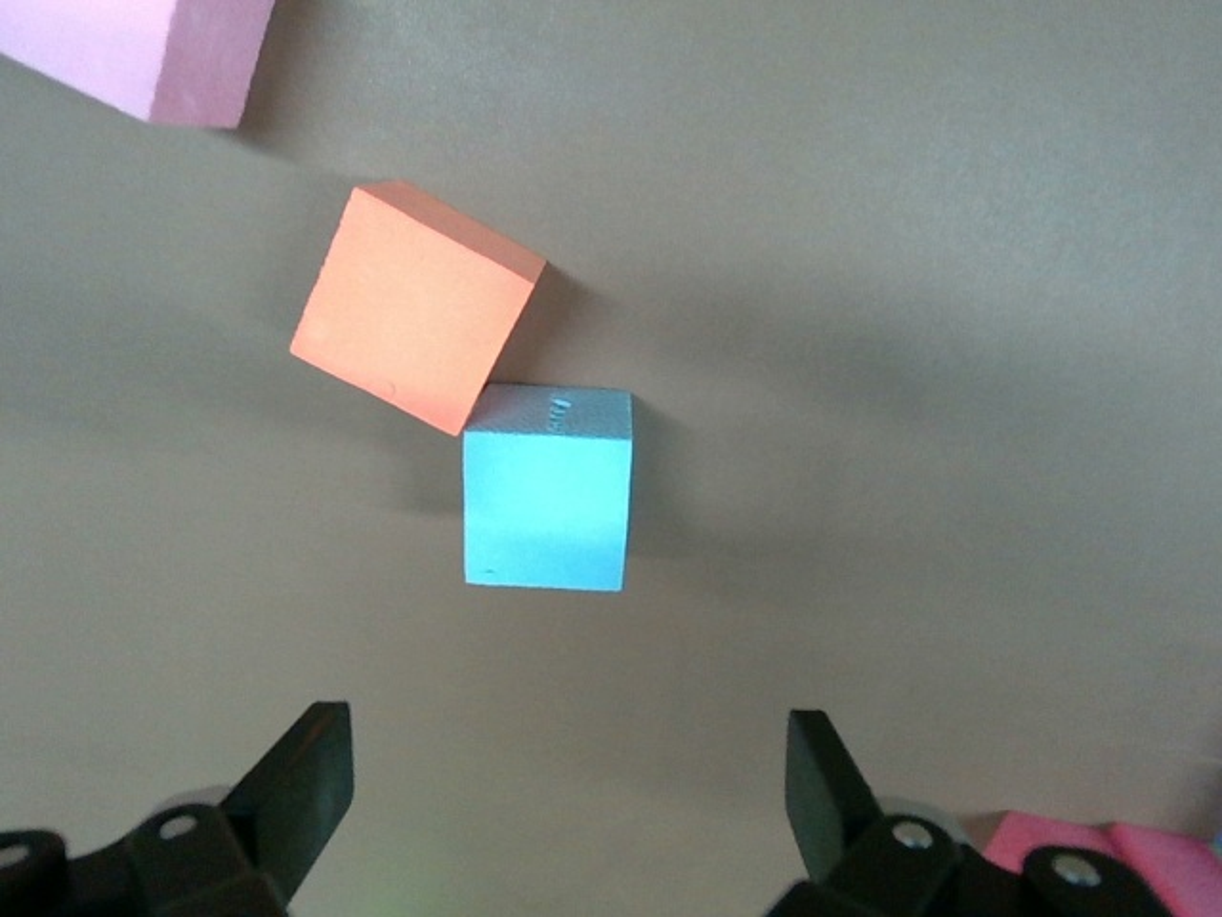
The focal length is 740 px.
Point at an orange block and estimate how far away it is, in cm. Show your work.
Position in the image: (422, 291)
Endpoints: (326, 257), (503, 347)
Apparent size = √((503 - 326)² + (347 - 257)²) = 199 px
Real size ≈ 6.1 cm
Distance = focal length × real size / apparent size = 740 × 6.1 / 199 = 22.7 cm
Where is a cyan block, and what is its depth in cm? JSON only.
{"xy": [545, 449], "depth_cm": 25.8}
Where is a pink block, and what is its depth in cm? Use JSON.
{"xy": [172, 62], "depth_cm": 21.5}
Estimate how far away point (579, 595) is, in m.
0.349
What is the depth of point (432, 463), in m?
0.322
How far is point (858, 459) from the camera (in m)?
0.325
